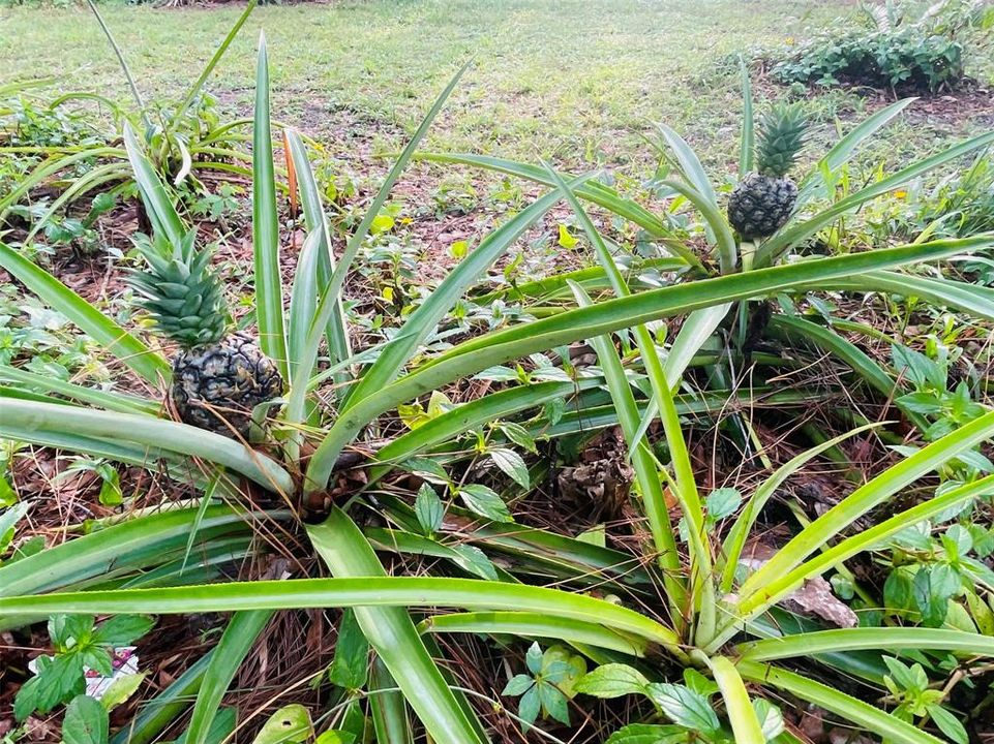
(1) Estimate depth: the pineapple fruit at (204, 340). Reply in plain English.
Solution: It's 25.3 in away.
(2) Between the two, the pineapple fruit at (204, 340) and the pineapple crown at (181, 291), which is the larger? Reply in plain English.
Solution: bigger is the pineapple fruit
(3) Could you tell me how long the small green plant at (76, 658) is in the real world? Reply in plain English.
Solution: Roughly 5.0 in at its longest.
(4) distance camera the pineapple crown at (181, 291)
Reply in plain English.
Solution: 23.9 in or so.
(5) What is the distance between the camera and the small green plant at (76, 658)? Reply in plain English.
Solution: About 22.4 in from the camera.
